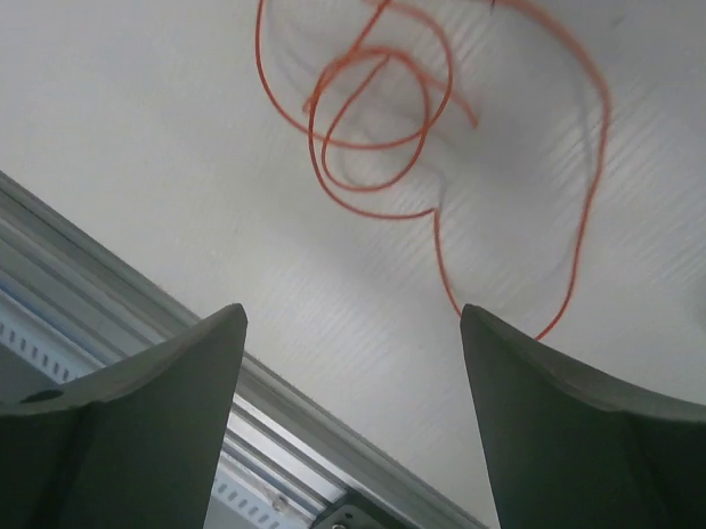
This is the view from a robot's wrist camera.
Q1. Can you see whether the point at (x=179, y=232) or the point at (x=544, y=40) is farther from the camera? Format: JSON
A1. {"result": "point at (x=179, y=232)"}

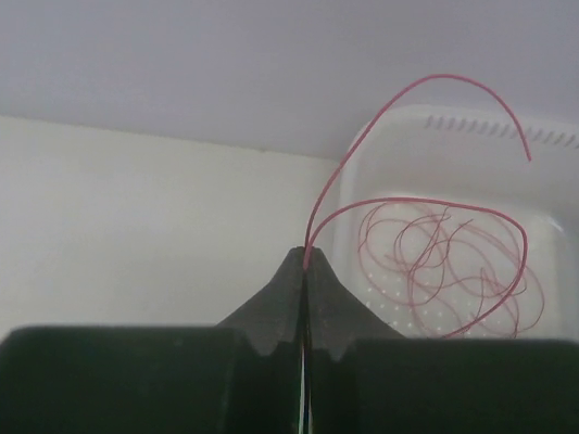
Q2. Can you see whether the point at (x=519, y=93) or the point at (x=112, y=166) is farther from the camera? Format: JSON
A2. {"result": "point at (x=112, y=166)"}

